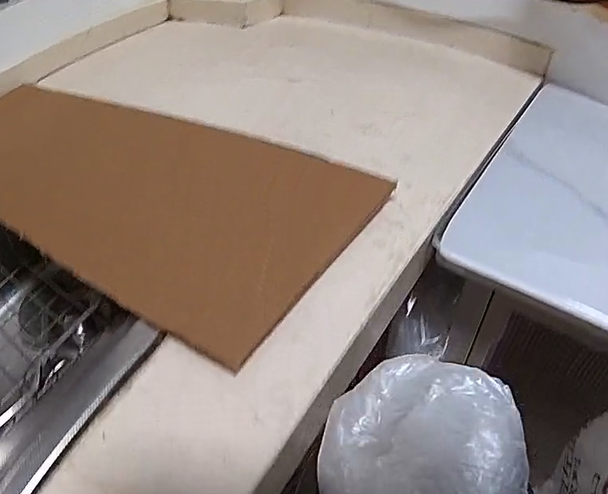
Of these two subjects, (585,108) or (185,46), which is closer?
(585,108)

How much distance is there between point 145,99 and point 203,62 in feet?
0.352

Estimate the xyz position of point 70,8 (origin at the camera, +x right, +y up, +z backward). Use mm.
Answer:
(-331, 336, -568)

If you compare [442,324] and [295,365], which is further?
[442,324]

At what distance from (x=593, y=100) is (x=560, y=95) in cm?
5.3

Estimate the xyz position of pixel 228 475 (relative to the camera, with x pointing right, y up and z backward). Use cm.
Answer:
(-3.4, -9.2, -18.7)

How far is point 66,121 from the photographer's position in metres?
0.430

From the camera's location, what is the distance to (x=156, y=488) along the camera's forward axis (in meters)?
0.183

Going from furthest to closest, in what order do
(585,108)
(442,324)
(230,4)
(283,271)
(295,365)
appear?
(230,4), (585,108), (442,324), (283,271), (295,365)

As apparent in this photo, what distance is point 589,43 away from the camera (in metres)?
0.492

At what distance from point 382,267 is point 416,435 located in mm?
187

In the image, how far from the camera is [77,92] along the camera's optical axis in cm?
50.5

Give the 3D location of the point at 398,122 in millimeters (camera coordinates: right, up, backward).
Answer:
(78, 110, -416)

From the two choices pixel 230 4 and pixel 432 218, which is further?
pixel 230 4

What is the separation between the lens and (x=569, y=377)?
344mm

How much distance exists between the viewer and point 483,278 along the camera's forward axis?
29.1 centimetres

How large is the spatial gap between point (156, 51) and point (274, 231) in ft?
1.427

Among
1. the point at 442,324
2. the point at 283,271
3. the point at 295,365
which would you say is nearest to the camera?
the point at 295,365

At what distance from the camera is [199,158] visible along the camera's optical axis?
1.161 feet

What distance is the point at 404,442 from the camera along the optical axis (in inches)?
3.64

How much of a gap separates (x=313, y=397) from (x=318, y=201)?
0.133 metres

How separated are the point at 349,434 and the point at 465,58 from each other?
1.911 ft

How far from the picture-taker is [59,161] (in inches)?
14.62
